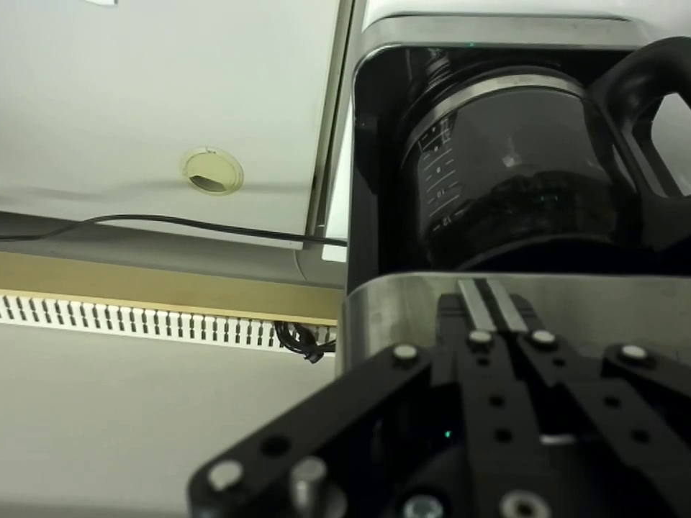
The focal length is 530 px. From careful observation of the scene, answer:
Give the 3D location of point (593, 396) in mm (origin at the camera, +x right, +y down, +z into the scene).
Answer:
(47, 26, 97)

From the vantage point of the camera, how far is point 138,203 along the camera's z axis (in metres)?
0.673

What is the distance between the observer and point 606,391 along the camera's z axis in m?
0.098

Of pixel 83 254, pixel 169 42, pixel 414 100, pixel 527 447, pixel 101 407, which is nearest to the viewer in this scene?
pixel 527 447

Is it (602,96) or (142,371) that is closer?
(602,96)

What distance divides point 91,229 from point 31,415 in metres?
0.238

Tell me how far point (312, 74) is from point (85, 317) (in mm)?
369

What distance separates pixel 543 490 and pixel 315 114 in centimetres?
53.4

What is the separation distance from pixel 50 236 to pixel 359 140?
515mm

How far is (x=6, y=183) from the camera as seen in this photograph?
0.668 metres

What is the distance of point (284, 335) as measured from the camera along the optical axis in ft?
1.985

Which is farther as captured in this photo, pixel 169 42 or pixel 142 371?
pixel 142 371

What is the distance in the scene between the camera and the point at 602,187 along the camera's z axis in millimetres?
254

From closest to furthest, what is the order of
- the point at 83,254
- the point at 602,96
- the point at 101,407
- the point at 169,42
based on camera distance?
the point at 602,96 < the point at 169,42 < the point at 101,407 < the point at 83,254

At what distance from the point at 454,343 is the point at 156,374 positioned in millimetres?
550

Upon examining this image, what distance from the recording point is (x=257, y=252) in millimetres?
701

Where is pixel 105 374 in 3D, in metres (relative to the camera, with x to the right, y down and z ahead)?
(-0.267, 0.129, 0.613)

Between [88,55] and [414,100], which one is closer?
[414,100]

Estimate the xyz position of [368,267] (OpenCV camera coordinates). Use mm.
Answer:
(13, 4, 277)

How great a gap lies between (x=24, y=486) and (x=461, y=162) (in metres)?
0.522

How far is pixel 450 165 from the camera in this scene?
0.945ft

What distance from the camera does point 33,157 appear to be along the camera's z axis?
0.637m

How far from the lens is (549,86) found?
29.7 centimetres
